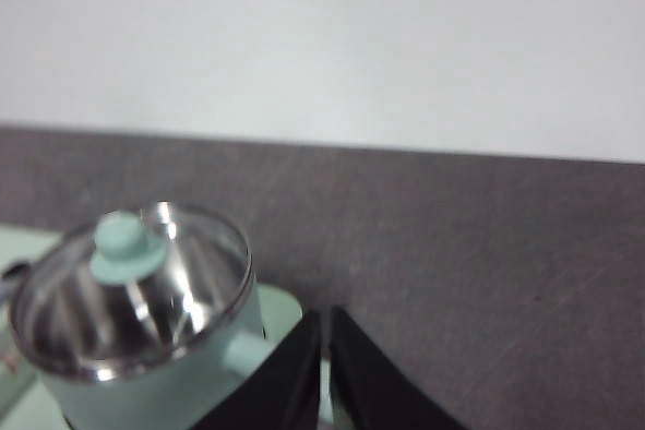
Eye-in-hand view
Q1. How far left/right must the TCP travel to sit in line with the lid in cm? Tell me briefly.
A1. About 12.4 cm to the left, I think.

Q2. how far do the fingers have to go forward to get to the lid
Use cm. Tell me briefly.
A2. Looks like 18.5 cm.

